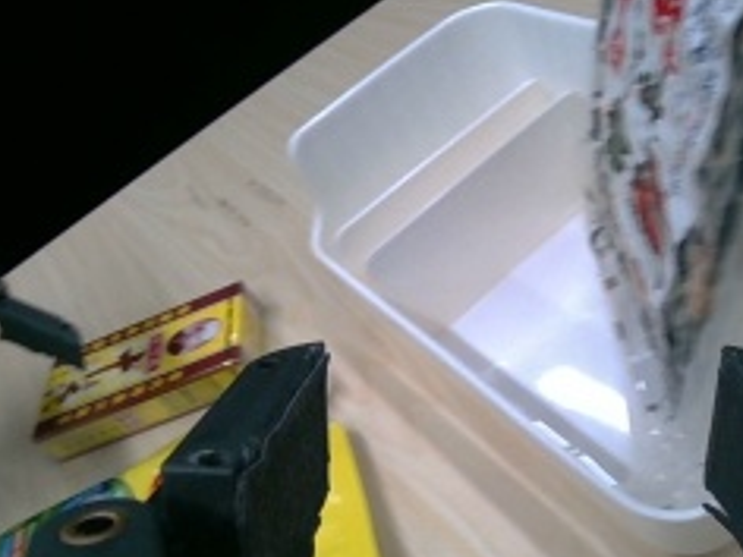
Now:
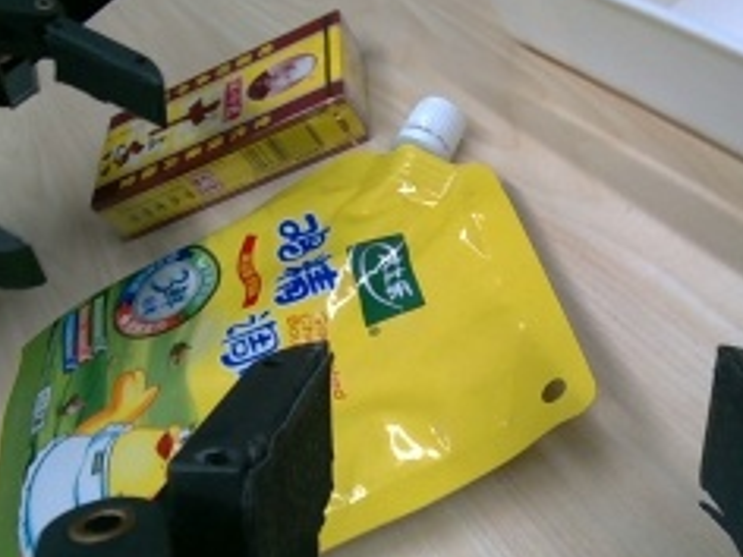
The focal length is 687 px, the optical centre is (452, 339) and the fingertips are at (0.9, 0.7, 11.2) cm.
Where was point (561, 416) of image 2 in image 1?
out of view
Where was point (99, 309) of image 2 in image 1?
[32, 535]
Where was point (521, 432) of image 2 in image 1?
out of view
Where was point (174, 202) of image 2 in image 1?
[103, 434]
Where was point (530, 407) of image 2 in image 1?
out of view
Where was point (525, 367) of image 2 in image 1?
out of view
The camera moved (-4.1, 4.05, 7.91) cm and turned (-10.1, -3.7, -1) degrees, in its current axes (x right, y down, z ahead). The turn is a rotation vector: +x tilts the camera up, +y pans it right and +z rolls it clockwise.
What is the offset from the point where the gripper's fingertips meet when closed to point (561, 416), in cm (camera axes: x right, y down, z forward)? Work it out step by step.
Match in image 1: out of view, so can't triangulate
Depth ≈ 16.1 cm
Right of the camera = (x - centre x) * depth / focal length = (561 - 452) * 16.1 / 687 = 2.6 cm
Down from the camera = (y - centre y) * depth / focal length = (416 - 339) * 16.1 / 687 = 1.8 cm
Offset = (right, down, depth) - fingertips = (2.6, 1.8, 16.1) - (0.9, 0.7, 11.2) = (1.7, 1.1, 4.9) cm
Would closing now pinch that exact spot? no
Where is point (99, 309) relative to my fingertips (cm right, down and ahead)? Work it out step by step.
Match in image 1: (32, 535)
Lens distortion: small
With the camera's turn undone = (32, 535) rotated by (10.1, 3.7, 1) degrees = (101, 398)
Parallax in y = 398 - 309 = 89 px
Pixels from centre = 398 - 339 = 59 px
Depth = (focal length * move down - pixels from centre * move ahead) / parallax = (687 * 4.05 - 59 * 7.91) / 89 = (2782.35 - 466.69) / 89 = 2315.66 / 89 = 26.0 cm
Right of the camera = (x - centre x) * depth / focal length = (99 - 452) * 26.0 / 687 = -13.4 cm
Down from the camera = (y - centre y) * depth / focal length = (309 - 339) * 26.0 / 687 = -1.1 cm
Offset = (right, down, depth) - fingertips = (-13.4, -1.1, 26.0) - (0.9, 0.7, 11.2) = (-14.3, -1.8, 14.8) cm
Would closing now pinch that exact spot? no
